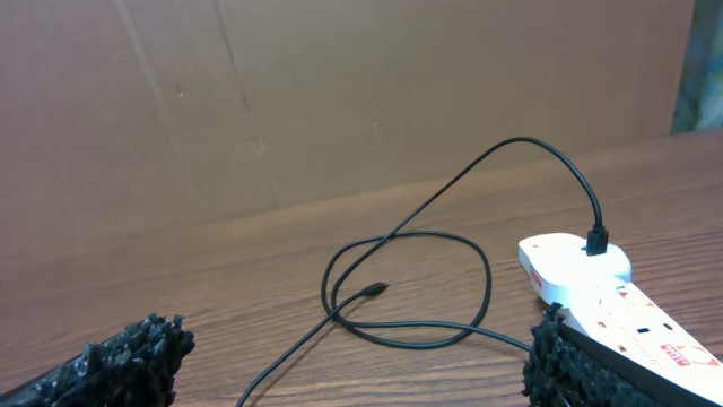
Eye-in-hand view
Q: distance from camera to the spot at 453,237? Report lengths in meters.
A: 0.449 meters.
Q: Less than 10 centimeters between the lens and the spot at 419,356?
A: No.
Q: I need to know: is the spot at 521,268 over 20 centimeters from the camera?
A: Yes.
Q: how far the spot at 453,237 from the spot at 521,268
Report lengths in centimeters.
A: 9.3 centimeters.
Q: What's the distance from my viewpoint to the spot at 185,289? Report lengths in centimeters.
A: 47.2 centimeters.
